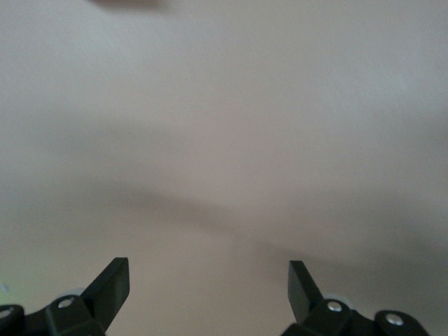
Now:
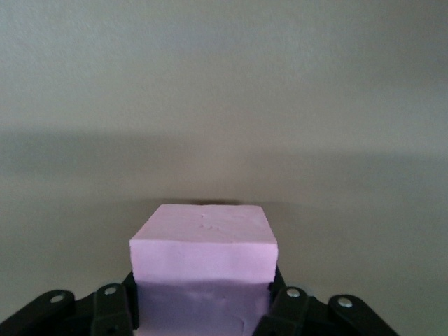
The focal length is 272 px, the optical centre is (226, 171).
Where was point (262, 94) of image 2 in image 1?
[354, 205]
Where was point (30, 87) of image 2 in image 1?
[212, 172]
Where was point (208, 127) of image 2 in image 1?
[314, 218]
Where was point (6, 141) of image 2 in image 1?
[187, 199]
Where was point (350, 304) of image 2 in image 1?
on the gripper
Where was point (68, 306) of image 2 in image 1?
on the gripper
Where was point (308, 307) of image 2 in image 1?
on the gripper
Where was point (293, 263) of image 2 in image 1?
hidden
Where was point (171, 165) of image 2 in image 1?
[285, 235]
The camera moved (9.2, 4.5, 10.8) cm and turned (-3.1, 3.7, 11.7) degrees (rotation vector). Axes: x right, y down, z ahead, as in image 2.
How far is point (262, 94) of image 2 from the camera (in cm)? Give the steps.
Match in image 1: (354, 205)
Lens distortion: small
Without the rotation = (354, 205) rotated by (3.1, -3.7, -11.7) degrees = (336, 165)
Shift in x = 336 - 262 = 74 px
Pixels from centre = 336 - 226 = 110 px
Depth = (focal length * move right - pixels from centre * move ahead) / shift = (272 * 9.2 - 110 * 10.8) / 74 = (2502.4 - 1188) / 74 = 1314.4 / 74 = 17.8 cm
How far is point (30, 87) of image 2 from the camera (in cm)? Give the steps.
Match in image 1: (212, 172)
Lens distortion: small
Without the rotation = (212, 172) rotated by (3.1, -3.7, -11.7) degrees = (193, 162)
Shift in x = 193 - 30 = 163 px
Pixels from centre = 193 - 226 = -33 px
Depth = (focal length * move right - pixels from centre * move ahead) / shift = (272 * 9.2 - (-33) * 10.8) / 163 = (2502.4 - (-356.4)) / 163 = 2858.8 / 163 = 17.5 cm
